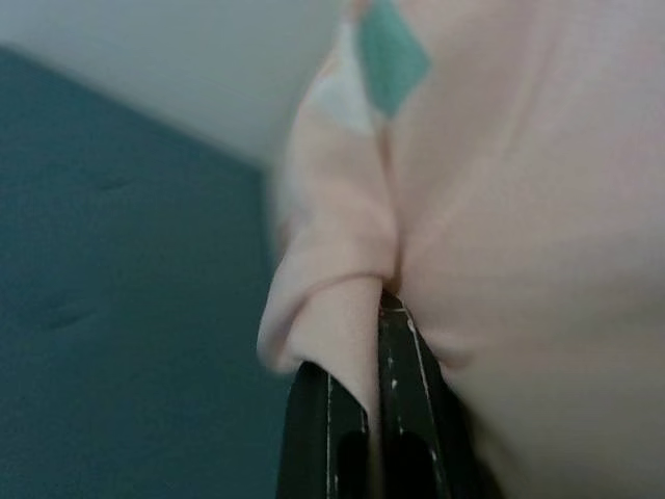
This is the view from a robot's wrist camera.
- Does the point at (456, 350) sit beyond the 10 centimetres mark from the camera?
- no
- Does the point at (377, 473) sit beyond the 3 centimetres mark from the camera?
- yes
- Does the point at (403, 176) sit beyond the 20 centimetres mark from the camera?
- no
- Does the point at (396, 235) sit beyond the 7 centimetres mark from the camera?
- yes
